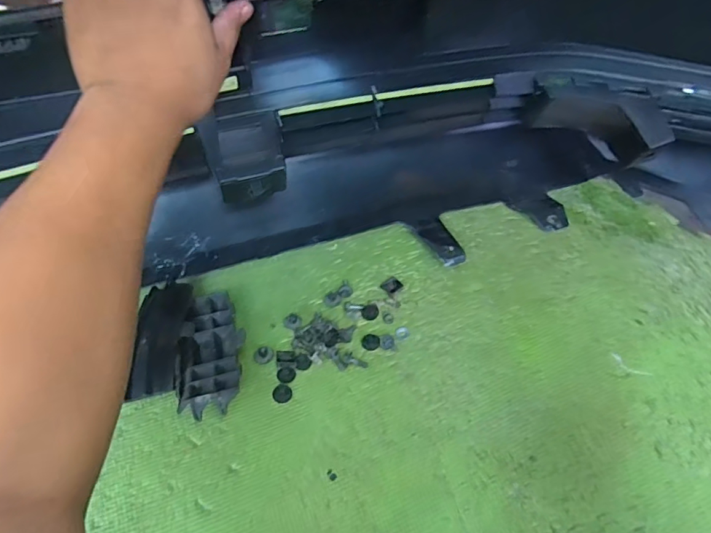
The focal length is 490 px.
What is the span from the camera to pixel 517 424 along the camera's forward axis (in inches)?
18.58

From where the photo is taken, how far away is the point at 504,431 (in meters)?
0.47

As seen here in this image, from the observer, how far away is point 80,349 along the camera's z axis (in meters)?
0.22

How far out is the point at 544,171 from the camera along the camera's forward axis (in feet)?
2.33

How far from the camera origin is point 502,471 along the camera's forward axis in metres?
0.45

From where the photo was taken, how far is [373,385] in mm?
501

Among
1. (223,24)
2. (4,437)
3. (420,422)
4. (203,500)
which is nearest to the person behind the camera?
(4,437)

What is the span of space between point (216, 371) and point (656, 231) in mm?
564

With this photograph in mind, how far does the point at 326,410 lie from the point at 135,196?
29.2 cm

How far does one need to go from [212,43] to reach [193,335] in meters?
0.29

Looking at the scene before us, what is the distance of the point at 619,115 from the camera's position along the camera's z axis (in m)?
0.56

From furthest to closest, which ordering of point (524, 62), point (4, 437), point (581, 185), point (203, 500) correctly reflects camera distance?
point (581, 185)
point (524, 62)
point (203, 500)
point (4, 437)

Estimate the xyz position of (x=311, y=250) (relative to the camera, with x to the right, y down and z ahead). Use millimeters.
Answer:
(-56, -20, 626)

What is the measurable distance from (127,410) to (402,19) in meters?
0.48

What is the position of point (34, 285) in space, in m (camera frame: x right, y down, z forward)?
(-0.137, 0.008, 0.210)

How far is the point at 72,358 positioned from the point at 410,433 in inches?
13.14

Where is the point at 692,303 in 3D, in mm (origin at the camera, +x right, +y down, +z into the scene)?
(378, 42, 551)

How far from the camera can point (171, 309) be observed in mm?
531

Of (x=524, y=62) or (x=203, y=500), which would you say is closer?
(x=203, y=500)

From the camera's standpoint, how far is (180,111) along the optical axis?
0.33m

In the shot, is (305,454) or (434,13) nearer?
(305,454)

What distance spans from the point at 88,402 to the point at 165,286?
1.175ft

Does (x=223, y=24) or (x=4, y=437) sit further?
(x=223, y=24)
